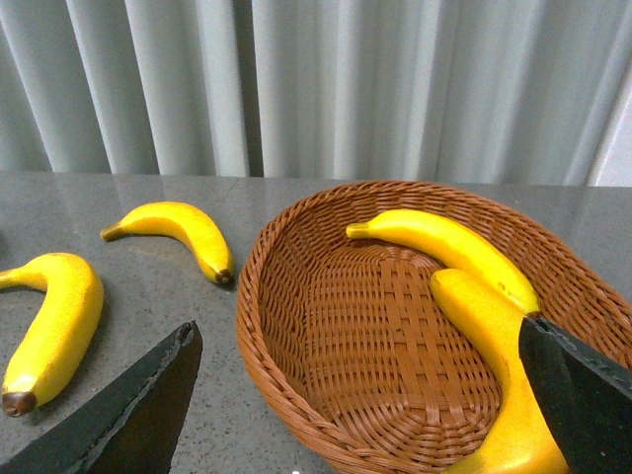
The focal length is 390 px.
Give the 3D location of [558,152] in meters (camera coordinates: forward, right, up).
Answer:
(0.605, 0.375, 0.138)

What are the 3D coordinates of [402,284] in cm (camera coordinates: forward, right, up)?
(36.1, 7.9, -4.0)

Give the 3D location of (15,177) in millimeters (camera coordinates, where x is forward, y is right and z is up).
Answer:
(628, -486, 104)

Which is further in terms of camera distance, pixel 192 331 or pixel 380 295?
pixel 380 295

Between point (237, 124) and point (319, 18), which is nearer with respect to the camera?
point (319, 18)

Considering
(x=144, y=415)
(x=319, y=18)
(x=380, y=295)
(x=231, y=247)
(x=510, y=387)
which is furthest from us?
(x=319, y=18)

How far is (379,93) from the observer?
604 millimetres

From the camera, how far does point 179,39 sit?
0.569 meters

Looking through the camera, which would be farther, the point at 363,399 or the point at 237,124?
the point at 237,124

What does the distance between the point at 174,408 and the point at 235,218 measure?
1.402 ft

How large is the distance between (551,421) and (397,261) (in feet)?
1.002

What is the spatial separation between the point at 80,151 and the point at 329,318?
55.7 centimetres

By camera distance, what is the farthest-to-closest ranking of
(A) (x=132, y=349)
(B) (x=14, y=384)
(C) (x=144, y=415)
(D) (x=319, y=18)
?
(D) (x=319, y=18)
(A) (x=132, y=349)
(B) (x=14, y=384)
(C) (x=144, y=415)

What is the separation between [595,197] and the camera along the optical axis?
22.31 inches

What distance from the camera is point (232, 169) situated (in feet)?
2.086

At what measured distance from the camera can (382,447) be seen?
22.7cm

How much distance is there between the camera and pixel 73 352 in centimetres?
27.4

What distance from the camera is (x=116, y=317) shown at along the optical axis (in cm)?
33.5

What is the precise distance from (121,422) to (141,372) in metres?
0.013

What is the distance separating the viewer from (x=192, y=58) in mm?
591

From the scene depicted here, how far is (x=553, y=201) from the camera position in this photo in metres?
0.556

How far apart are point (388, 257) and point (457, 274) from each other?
9.5 cm

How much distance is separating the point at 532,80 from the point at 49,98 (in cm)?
71.7
